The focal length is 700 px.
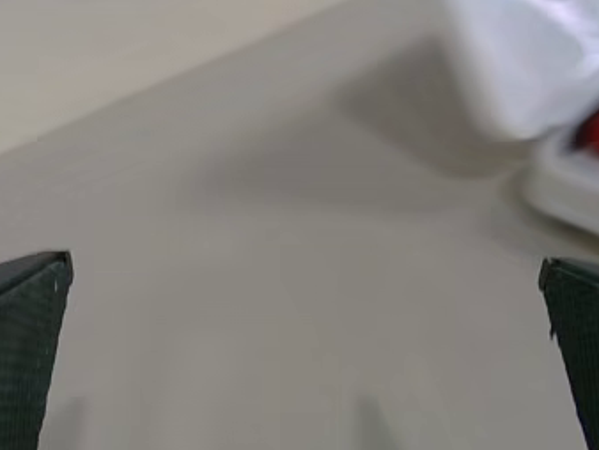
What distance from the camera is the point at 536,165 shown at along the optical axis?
0.246m

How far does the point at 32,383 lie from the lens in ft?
0.277

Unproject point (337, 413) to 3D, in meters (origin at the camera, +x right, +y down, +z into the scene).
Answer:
(0.010, 0.050, 0.183)

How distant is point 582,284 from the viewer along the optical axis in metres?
0.095

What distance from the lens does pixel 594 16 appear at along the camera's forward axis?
0.290 metres

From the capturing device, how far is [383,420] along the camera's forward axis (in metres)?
0.181

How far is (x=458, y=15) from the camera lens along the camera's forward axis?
0.827 feet

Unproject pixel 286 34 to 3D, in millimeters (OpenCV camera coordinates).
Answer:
(-8, -107, 389)

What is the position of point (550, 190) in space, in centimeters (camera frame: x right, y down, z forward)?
(8.5, -1.2, 24.1)

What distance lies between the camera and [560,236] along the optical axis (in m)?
0.236

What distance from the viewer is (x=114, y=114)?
0.318 meters

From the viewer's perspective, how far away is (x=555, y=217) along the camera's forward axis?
0.243 m
